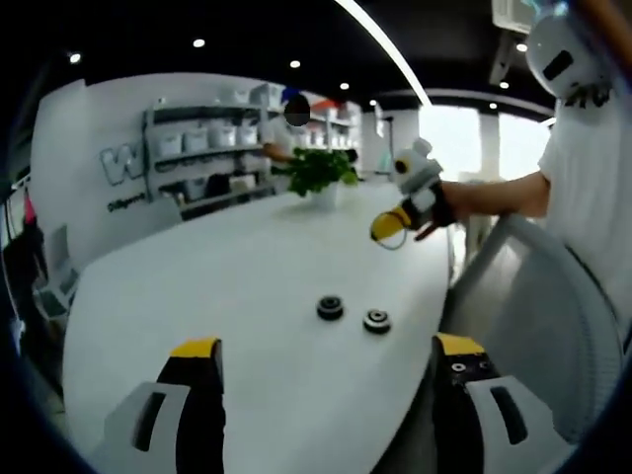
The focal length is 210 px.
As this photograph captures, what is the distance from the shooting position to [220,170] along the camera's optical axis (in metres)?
2.475

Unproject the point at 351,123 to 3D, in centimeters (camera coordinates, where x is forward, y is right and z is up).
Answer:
(385.1, 58.8, 246.4)

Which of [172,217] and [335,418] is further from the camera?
[172,217]

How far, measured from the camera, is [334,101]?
3.732 meters

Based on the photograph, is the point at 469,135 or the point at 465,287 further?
the point at 469,135

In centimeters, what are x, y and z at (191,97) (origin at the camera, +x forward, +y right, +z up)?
(181.1, -168.4, 186.1)

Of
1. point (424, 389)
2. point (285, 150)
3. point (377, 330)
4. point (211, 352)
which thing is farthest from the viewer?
point (285, 150)

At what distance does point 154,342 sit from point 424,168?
511 millimetres

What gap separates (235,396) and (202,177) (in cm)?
239.2

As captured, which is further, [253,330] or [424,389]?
[253,330]

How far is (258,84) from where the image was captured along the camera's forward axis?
2.465m

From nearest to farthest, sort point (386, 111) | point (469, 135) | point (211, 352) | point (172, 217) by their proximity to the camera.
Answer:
point (211, 352) < point (172, 217) < point (469, 135) < point (386, 111)

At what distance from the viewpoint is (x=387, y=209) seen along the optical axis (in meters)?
0.937

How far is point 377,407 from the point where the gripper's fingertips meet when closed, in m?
0.143

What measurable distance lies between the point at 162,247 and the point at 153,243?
0.119 metres

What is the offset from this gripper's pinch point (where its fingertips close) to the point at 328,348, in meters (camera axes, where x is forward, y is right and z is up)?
(0.145, 0.004, -0.084)

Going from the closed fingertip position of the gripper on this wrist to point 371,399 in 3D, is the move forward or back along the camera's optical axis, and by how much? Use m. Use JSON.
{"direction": "forward", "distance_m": 0.066}

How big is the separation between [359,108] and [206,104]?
12.872ft

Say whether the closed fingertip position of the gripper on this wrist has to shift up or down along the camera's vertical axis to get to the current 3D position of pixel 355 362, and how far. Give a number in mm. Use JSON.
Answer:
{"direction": "down", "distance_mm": 94}

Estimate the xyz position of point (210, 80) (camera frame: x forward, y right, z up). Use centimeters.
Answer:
(191.1, -151.9, 220.2)

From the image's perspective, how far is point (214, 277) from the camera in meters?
0.444

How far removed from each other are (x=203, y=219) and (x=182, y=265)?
0.557m

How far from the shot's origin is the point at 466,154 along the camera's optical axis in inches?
142.78

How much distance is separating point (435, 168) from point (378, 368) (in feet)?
0.939

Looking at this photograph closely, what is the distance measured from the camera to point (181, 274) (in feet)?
1.503

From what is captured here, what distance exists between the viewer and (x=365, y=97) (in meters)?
4.085

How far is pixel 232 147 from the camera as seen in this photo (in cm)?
201.4
